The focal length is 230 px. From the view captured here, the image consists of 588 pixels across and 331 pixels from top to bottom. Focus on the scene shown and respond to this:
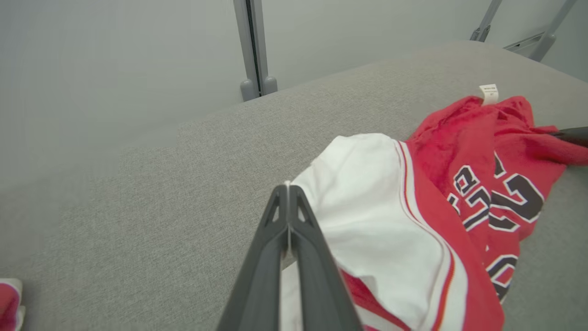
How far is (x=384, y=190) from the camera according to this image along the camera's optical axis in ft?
0.519

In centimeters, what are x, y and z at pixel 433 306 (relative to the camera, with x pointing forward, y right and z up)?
(12.0, 7.7, -7.2)

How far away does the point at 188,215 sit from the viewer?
0.720 feet

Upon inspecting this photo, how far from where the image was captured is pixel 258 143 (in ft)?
0.930

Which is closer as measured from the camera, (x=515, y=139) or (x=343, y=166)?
(x=343, y=166)

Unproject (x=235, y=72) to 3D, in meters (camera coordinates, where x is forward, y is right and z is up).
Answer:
(0.618, -0.162, 0.286)

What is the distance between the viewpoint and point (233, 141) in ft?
0.955

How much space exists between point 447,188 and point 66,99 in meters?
0.722

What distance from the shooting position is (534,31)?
1175mm

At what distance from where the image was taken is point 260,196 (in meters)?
0.229

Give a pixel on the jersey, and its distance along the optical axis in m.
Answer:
[460, 192], 0.198 m

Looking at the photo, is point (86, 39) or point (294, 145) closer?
point (294, 145)

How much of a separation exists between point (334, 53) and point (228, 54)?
333 mm

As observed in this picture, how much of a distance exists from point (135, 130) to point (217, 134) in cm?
43.5

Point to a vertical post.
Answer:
(249, 52)

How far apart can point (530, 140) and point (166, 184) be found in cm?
40.2

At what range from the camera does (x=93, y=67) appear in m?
0.458

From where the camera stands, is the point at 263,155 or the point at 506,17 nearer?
the point at 263,155

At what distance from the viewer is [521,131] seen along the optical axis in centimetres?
24.4
